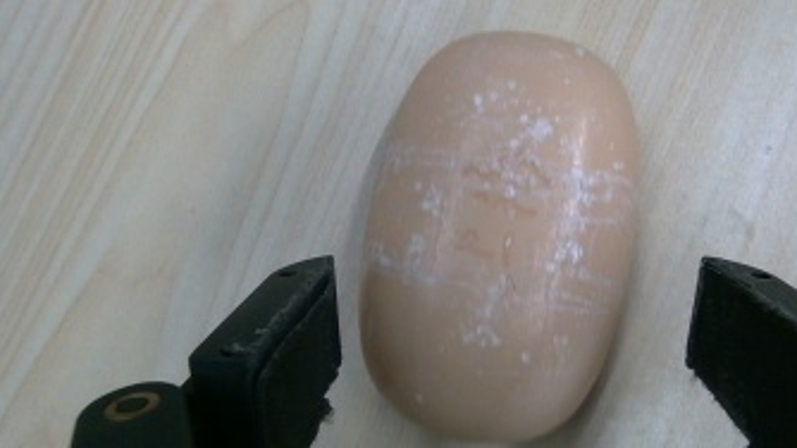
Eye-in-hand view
the soap bar width across: 2 in.
the soap bar size along longest axis: 3 in.
the soap bar depth estimate: 4 in.
